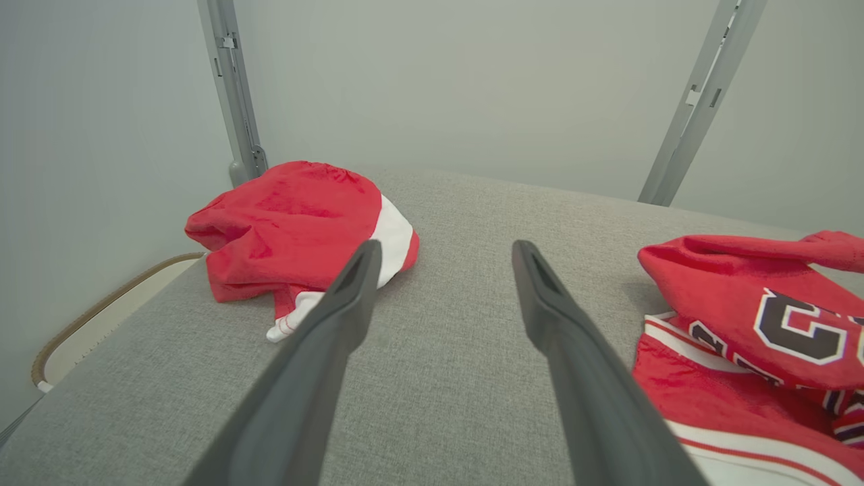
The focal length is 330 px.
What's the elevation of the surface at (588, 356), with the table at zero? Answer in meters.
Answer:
0.143
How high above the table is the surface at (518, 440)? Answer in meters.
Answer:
0.000
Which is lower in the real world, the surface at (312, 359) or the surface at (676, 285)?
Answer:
surface at (676, 285)
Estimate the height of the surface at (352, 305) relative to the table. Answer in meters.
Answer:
0.140
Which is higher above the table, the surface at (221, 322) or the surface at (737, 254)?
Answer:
surface at (737, 254)
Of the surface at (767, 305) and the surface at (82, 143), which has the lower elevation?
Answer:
surface at (82, 143)
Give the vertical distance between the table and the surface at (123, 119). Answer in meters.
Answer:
0.035
